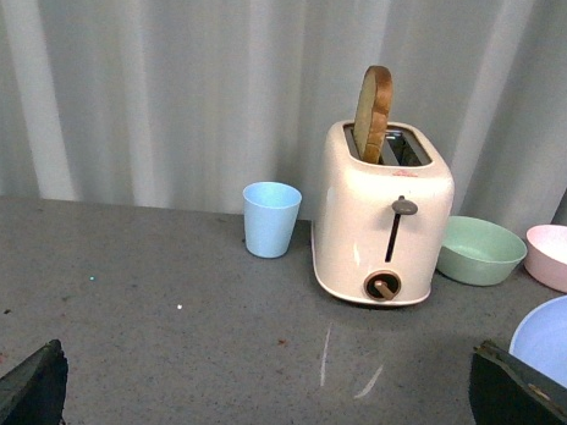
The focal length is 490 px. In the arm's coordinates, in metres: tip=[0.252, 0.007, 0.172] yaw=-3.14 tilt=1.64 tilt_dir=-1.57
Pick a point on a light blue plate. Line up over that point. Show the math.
Light blue plate: at (562, 340)
Going straight down, the gripper lands: below the picture
Gap right in the picture ≈ 0.270 m
Gap up in the picture ≈ 0.240 m
Picture right, in the arm's axes = (cos(yaw), sin(yaw)) = (cos(-3.14), sin(-3.14)) = (-1.000, -0.002)
Picture up, in the arm's axes = (-sin(yaw), cos(yaw)) = (0.002, -1.000)
Move = gap right × picture right + gap up × picture up = 0.270 × (-1.000, -0.002) + 0.240 × (0.002, -1.000) = (-0.270, -0.241) m
New position = tip + move = (0.252, 0.007) + (-0.270, -0.241) = (-0.018, -0.234) m
Distance to move = √((-0.270)² + (-0.241)²) = 0.362 m
Already lined up (within 0.02 m)? 0.362 ≥ 0.02, so no
